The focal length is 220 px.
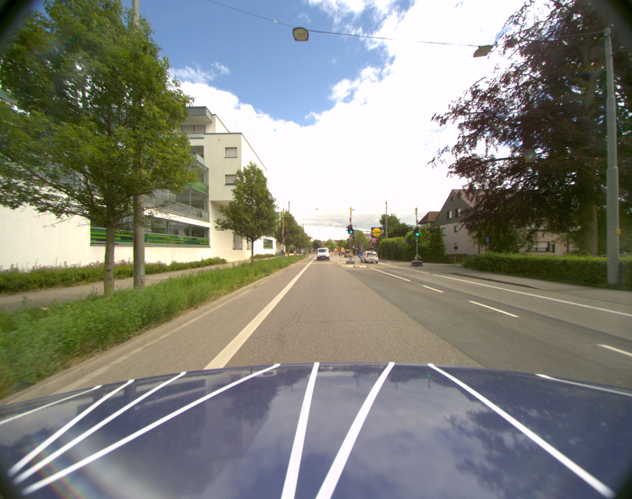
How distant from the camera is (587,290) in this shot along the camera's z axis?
924 centimetres

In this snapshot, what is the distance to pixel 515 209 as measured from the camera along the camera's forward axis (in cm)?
1655

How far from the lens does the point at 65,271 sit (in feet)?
31.6

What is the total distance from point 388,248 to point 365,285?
90.0ft

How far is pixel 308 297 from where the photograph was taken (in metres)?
8.01

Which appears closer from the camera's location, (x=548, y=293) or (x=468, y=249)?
(x=548, y=293)

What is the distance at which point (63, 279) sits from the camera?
8.97 meters

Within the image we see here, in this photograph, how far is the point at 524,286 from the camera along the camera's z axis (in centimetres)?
1088

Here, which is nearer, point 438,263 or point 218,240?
point 218,240

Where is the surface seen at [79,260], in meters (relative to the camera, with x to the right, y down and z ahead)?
(-11.67, 0.42, 10.91)

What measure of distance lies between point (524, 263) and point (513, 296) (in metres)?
5.16

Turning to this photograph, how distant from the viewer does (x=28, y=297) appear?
25.6ft

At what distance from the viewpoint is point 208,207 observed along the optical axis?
77.4 ft

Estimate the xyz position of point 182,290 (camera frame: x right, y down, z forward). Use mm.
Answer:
(-4355, 1250, 7157)

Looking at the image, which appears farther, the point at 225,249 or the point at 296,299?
the point at 225,249

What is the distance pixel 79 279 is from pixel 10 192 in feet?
26.1

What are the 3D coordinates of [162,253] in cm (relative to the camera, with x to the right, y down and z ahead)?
(-1152, 12, 1646)

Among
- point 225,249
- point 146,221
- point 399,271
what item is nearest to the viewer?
point 146,221

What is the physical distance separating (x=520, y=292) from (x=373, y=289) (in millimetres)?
6476

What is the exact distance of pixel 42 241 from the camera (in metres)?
9.47

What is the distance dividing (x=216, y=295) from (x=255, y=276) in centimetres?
462

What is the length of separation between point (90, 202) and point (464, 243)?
39993 millimetres

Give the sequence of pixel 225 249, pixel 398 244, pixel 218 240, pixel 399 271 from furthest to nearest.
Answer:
pixel 398 244
pixel 225 249
pixel 218 240
pixel 399 271
